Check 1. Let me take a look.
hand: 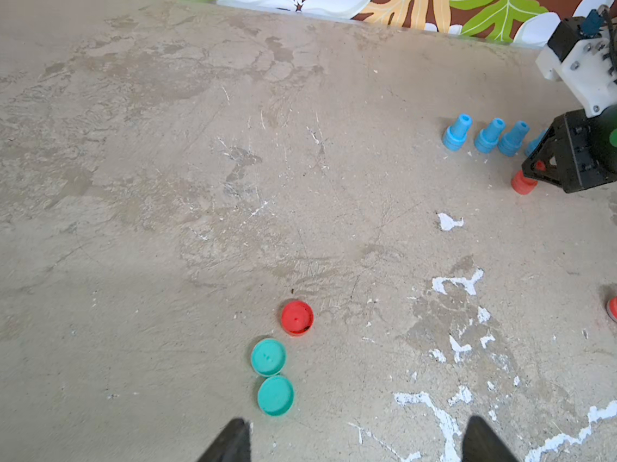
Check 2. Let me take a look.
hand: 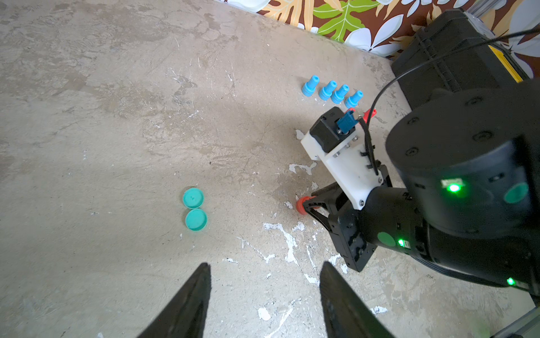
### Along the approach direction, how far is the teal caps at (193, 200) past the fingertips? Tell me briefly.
143 millimetres or so.

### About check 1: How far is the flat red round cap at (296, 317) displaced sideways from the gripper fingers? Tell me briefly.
52 millimetres to the left, approximately.

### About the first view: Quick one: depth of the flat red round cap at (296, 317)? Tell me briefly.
The camera is 299 millimetres from the flat red round cap at (296, 317).

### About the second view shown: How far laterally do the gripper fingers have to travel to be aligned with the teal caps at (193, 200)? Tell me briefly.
Probably 98 millimetres to the left.

